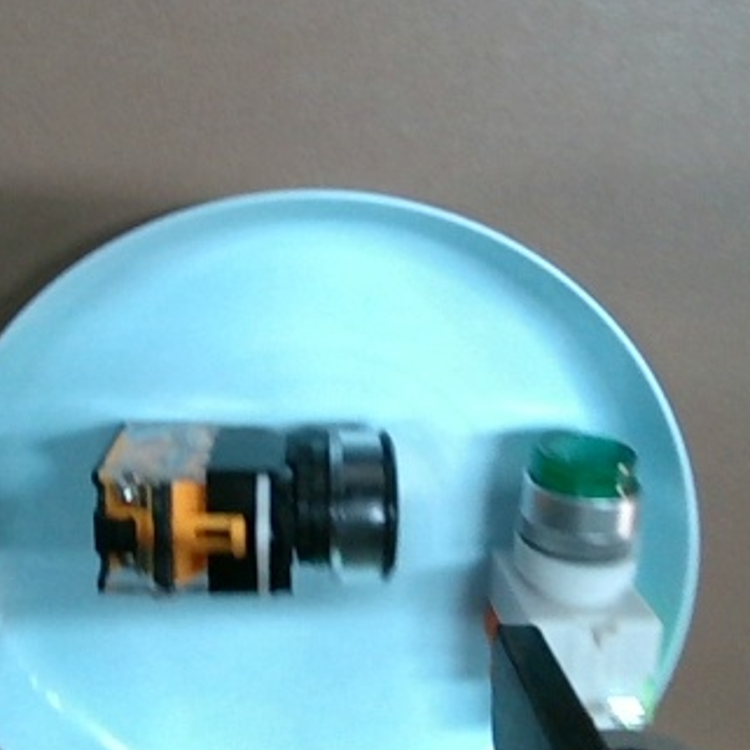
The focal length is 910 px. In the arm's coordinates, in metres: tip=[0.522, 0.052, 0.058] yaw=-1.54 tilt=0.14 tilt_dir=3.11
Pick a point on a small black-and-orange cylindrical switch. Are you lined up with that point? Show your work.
Small black-and-orange cylindrical switch: pixel (246, 508)
Going straight down, the gripper lands at: (241, 557)
Error right in the image ≈ 0.001 m
Error up in the image ≈ 0.011 m
Image right, in the arm's axes = (cos(yaw), sin(yaw)) = (cos(-1.54), sin(-1.54)) = (0.031, -1.000)
Image up, in the arm's axes = (-sin(yaw), cos(yaw)) = (1.000, 0.031)
Move = error right · image right + error up · image up = 0.001 · (0.031, -1.000) + 0.011 · (1.000, 0.031) = (0.011, -0.001) m
New position = tip + move = (0.522, 0.052) + (0.011, -0.001) = (0.533, 0.051) m
Distance to move = √(0.011² + (-0.001)²) = 0.011 m
Lined up (within 0.02 m)? 0.011 < 0.02, so yes
